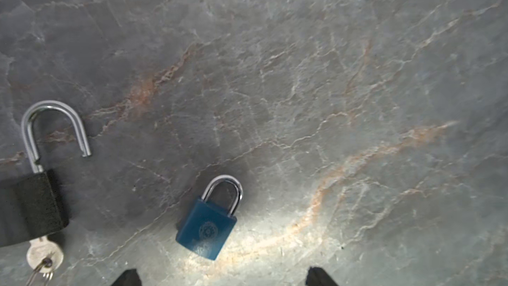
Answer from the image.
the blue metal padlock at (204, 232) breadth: 2.3 cm
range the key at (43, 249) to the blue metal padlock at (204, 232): 8.2 cm
